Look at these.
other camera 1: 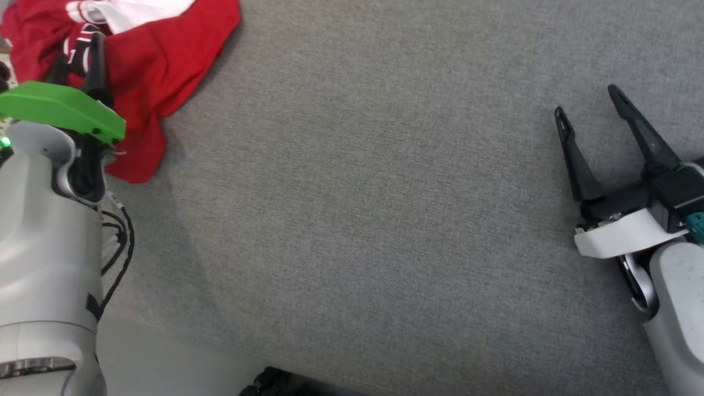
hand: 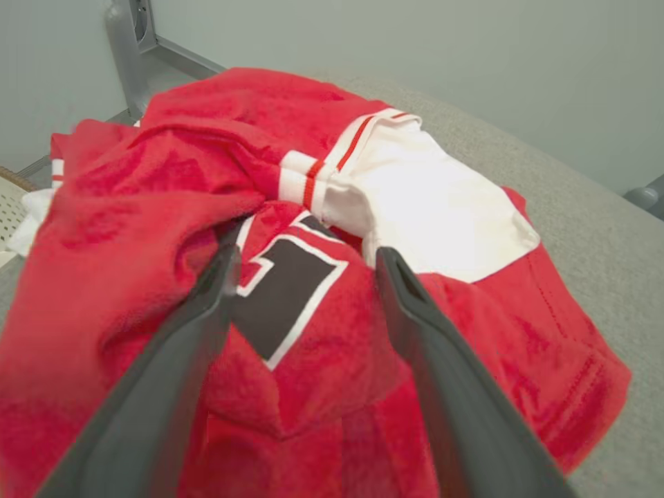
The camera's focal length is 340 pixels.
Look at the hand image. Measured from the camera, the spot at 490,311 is 0.165m away.
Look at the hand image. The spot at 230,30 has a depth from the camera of 0.659m.
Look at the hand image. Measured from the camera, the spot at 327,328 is 0.101m away.
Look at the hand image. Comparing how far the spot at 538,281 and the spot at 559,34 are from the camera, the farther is the spot at 559,34.
